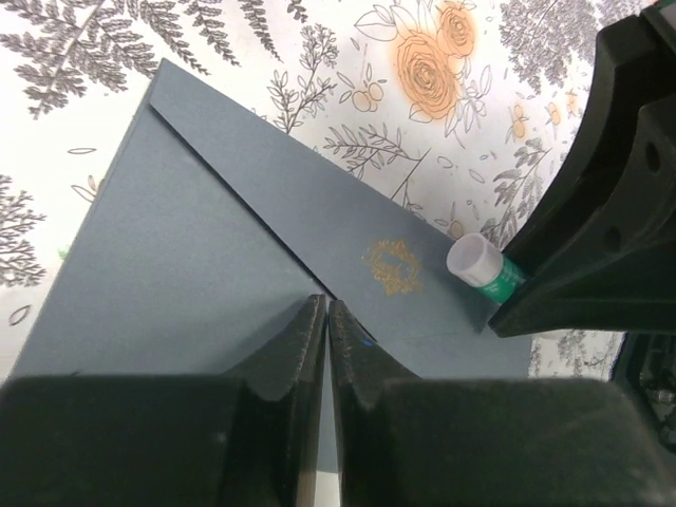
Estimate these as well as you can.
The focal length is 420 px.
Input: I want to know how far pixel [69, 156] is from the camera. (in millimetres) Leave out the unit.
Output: 114
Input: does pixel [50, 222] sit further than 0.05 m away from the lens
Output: Yes
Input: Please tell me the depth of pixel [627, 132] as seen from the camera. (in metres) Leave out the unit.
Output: 0.129
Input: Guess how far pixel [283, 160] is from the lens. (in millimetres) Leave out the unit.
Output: 150
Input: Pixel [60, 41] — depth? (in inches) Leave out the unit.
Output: 4.5
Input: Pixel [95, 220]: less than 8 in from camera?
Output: Yes
